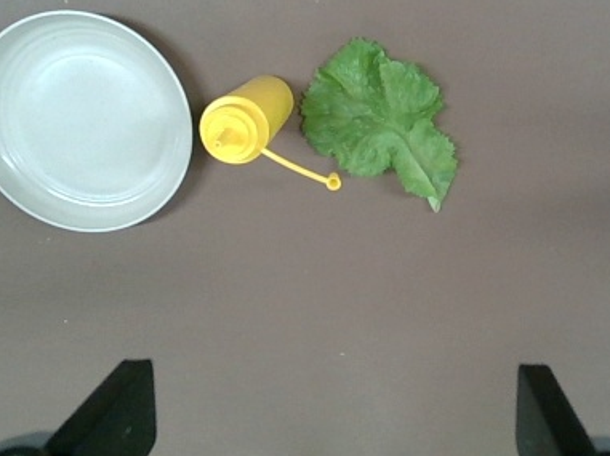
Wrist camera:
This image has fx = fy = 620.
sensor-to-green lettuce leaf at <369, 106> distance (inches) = 21
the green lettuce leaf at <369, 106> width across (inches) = 5
